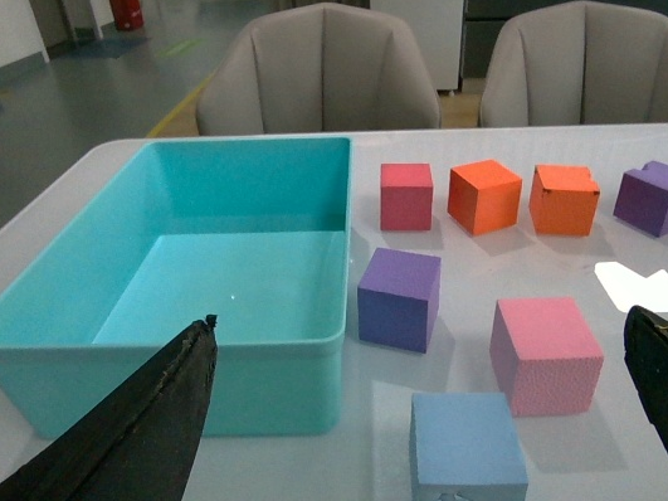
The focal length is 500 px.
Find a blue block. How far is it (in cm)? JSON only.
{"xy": [466, 453], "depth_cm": 28.2}
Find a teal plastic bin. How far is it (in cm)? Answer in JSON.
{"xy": [230, 229], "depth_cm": 60.1}
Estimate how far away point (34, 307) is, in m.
0.37
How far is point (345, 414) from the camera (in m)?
0.38
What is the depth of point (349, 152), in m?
0.54
